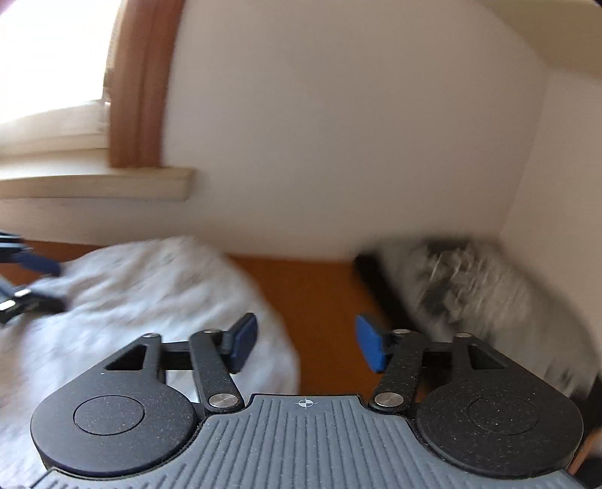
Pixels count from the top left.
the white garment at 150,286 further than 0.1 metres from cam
yes

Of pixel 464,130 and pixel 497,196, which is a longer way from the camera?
pixel 497,196

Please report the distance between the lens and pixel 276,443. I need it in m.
~0.044 metres

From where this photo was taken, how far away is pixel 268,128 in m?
~0.293 metres

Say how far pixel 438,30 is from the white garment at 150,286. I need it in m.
~0.457 metres

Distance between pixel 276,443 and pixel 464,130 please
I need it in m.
~0.444 metres

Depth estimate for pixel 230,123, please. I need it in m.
~0.280 metres

